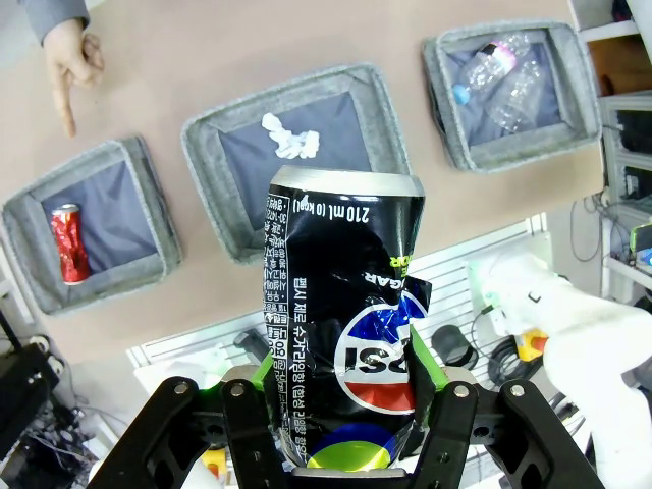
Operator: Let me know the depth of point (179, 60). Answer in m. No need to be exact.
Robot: 0.48 m or so.
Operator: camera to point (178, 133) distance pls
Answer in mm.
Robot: That's 520 mm.
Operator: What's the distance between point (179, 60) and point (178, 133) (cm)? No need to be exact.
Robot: Approximately 12 cm.
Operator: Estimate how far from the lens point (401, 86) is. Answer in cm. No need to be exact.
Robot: It's 53 cm away.
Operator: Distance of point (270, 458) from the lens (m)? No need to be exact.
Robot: Around 0.08 m.
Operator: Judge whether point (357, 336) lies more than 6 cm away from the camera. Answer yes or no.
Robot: yes
